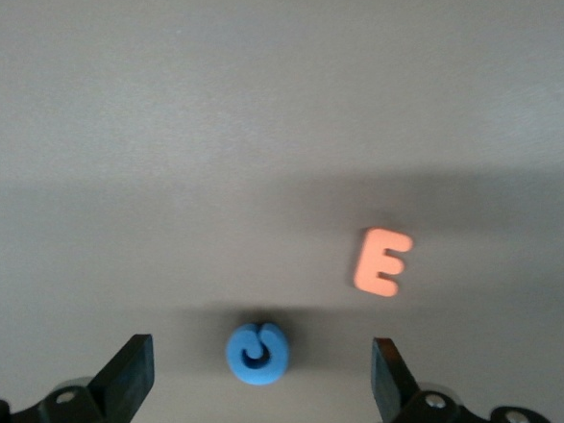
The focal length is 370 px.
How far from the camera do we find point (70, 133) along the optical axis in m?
0.196

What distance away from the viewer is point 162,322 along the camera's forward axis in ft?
0.670

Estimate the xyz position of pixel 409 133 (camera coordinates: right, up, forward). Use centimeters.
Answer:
(6.1, 3.7, 17.7)

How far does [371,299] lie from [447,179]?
70 mm

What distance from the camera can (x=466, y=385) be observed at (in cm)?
18.9

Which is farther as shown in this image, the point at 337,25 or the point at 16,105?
the point at 16,105

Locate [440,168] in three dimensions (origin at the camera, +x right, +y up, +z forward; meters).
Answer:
(0.076, 0.021, 0.178)

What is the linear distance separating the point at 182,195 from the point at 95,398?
10.3 centimetres

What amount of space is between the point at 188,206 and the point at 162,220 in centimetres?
1.6

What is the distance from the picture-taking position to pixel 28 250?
20.8 centimetres

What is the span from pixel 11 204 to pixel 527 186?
26.8 centimetres

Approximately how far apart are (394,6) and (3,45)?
198 millimetres

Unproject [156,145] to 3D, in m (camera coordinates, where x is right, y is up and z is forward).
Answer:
(-0.065, 0.034, 0.192)

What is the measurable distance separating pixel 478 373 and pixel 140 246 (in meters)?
0.189

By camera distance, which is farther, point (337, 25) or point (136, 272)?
point (136, 272)

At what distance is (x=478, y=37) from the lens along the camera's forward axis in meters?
0.168

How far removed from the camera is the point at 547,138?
0.170 m

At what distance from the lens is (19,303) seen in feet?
0.698

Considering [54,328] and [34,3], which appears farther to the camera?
[54,328]

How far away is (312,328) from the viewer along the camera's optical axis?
19.5 cm

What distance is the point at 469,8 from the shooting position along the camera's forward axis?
0.167m
